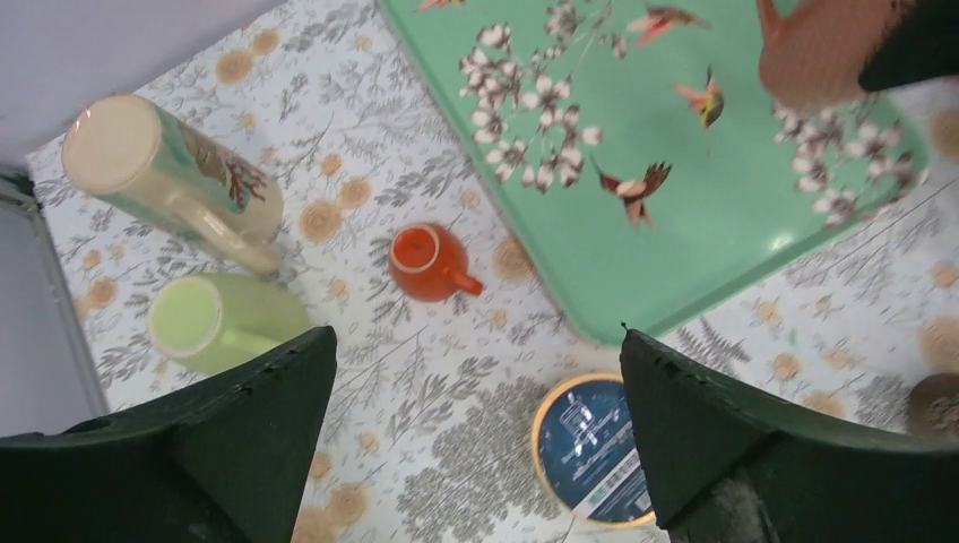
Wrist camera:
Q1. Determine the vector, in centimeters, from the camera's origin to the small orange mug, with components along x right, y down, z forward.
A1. (-4.0, -1.9, 36.4)

